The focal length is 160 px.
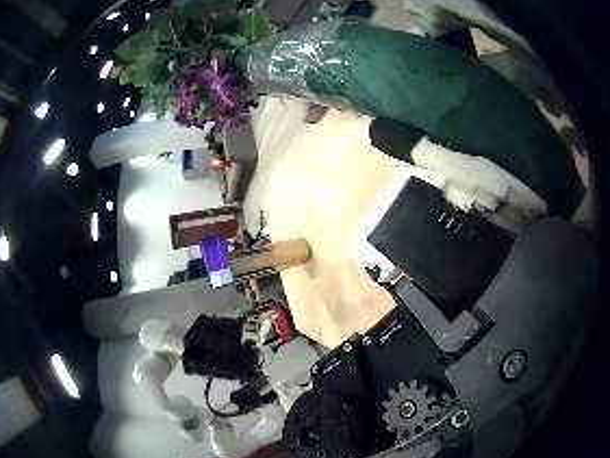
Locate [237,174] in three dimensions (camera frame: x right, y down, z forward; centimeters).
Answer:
(-130.6, -107.0, 299.6)

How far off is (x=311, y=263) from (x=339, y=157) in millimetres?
388

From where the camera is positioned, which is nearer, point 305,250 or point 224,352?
point 224,352

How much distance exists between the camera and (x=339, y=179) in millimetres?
443

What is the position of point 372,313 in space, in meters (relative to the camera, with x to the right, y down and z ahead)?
(0.183, 0.227, 0.394)

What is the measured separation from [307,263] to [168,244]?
3.94 metres

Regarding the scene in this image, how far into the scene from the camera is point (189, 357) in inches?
7.50

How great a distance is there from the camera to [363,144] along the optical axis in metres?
0.36

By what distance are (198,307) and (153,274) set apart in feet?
6.61

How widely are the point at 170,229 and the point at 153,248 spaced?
616mm

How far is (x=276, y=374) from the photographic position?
5.006 ft

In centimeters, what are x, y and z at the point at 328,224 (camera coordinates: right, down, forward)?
(7.4, -1.4, 50.9)

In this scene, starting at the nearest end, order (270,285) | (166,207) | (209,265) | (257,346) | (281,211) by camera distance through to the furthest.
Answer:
1. (257,346)
2. (281,211)
3. (209,265)
4. (270,285)
5. (166,207)

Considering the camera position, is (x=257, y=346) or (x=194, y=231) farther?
(x=194, y=231)

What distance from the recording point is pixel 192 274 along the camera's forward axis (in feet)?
8.78

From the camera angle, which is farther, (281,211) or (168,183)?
(168,183)

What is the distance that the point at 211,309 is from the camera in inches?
77.50

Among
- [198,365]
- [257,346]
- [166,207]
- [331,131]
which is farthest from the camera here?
[166,207]

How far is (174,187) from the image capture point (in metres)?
3.43

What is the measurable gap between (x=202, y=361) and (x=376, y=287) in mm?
404

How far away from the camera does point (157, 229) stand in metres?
2.98

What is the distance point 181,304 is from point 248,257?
87.35 inches

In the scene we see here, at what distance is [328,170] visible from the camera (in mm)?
474
